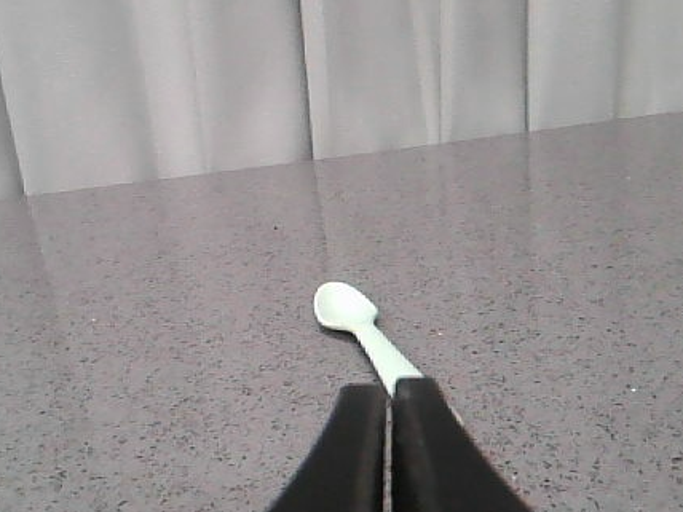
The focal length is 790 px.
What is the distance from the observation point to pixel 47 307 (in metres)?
0.51

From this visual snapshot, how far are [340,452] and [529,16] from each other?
30.20 inches

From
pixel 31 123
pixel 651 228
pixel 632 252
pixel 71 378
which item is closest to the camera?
pixel 71 378

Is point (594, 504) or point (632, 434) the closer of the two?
point (594, 504)

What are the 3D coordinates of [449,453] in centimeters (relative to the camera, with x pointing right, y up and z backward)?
(1.3, -2.3, -9.3)

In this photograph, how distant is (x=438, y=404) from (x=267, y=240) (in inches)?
19.18

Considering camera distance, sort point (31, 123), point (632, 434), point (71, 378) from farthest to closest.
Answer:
point (31, 123), point (71, 378), point (632, 434)

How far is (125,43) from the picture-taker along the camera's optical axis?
75.0 cm

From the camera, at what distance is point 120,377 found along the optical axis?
0.42 m

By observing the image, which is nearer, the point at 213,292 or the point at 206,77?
the point at 213,292

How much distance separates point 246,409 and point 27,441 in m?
0.10

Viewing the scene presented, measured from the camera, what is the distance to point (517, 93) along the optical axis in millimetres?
818

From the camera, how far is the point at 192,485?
32.5cm

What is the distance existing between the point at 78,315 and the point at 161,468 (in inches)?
7.43

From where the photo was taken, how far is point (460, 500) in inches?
3.26

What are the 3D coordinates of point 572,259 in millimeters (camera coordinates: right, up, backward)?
(147, -2, -497)

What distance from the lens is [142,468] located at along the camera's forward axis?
34.0 cm

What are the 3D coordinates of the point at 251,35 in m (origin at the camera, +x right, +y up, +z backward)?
(-0.086, 0.210, -0.753)

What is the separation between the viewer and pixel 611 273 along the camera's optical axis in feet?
1.55

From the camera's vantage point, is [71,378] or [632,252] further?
[632,252]

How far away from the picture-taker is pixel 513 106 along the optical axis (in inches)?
32.34

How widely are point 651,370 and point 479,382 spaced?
80 millimetres

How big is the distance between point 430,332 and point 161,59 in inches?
18.04
